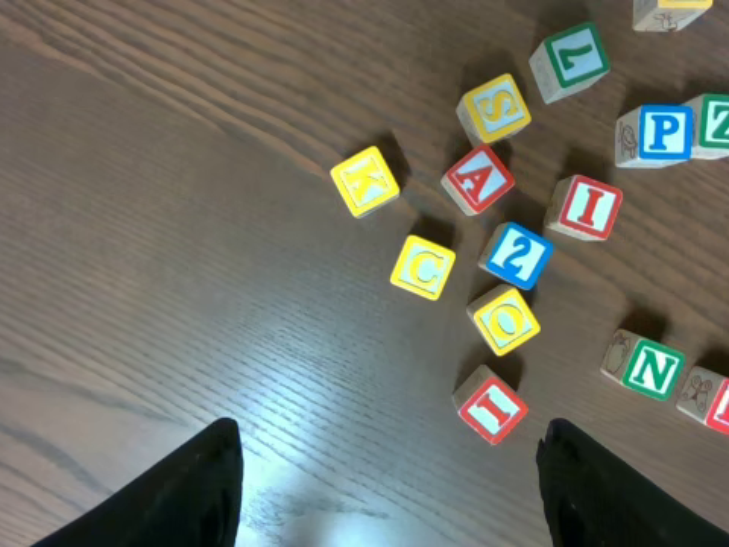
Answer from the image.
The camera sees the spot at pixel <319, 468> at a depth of 32.0 cm.
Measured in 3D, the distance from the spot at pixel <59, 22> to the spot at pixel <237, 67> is 11.4 cm.
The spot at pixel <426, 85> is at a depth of 30.0 cm.
